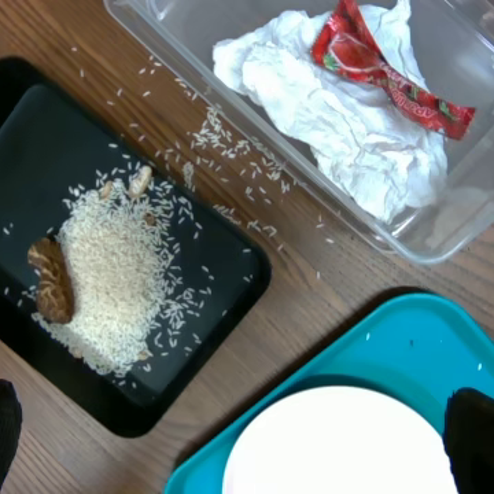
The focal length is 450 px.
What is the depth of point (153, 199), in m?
0.365
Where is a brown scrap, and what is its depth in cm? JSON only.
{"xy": [55, 297], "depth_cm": 35.6}
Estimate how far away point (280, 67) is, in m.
0.305
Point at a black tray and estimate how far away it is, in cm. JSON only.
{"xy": [24, 148], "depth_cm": 37.3}
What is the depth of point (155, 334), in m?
0.374
